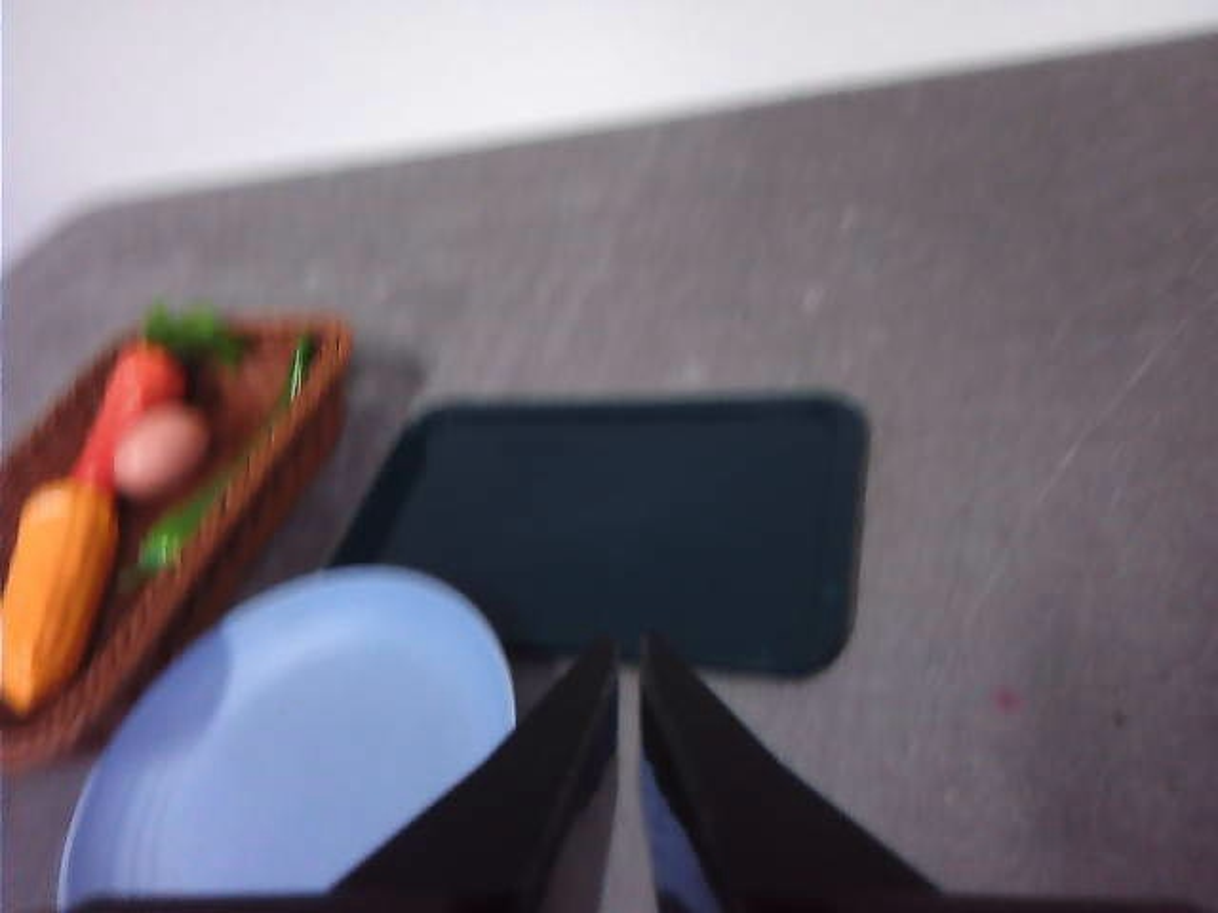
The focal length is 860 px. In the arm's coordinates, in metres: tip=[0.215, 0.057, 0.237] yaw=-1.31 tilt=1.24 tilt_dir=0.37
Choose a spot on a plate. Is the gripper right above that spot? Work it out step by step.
Plate: pixel (288, 731)
Where the gripper would land: below the picture
Offset right in the picture ≈ -0.226 m
Offset up in the picture ≈ 0.140 m
Picture right, in the arm's axes = (cos(yaw), sin(yaw)) = (cos(-1.31), sin(-1.31)) = (0.258, -0.966)
Picture up, in the arm's axes = (-sin(yaw), cos(yaw)) = (0.966, 0.258)
Move = offset right × picture right + offset up × picture up = -0.226 × (0.258, -0.966) + 0.140 × (0.966, 0.258) = (0.077, 0.254) m
Target = tip + move = (0.215, 0.057) + (0.077, 0.254) = (0.292, 0.311) m
Length of the move = √(0.077² + 0.254²) = 0.265 m
Lined up (within 0.02 m)? 0.265 ≥ 0.02, so no
